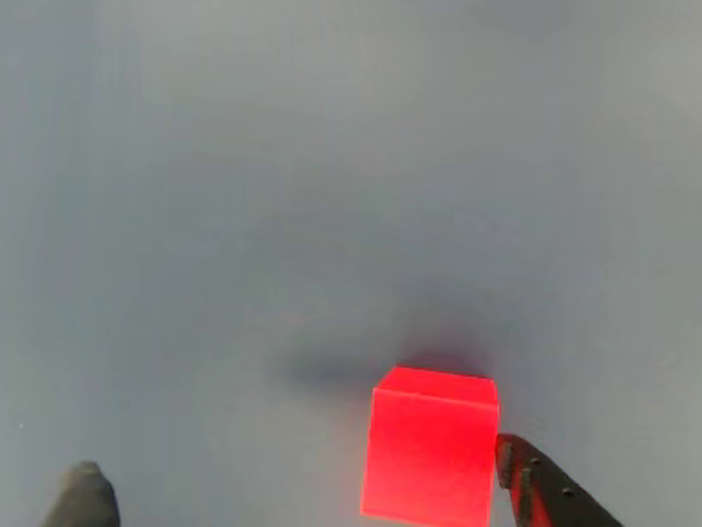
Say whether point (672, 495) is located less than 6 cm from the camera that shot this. nope
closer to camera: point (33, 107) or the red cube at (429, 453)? the red cube at (429, 453)
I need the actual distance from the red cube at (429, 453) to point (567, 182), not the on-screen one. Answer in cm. 9.4 cm
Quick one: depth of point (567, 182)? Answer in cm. 13.8 cm
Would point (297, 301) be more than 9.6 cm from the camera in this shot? yep
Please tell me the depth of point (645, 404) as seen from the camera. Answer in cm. 13.2 cm
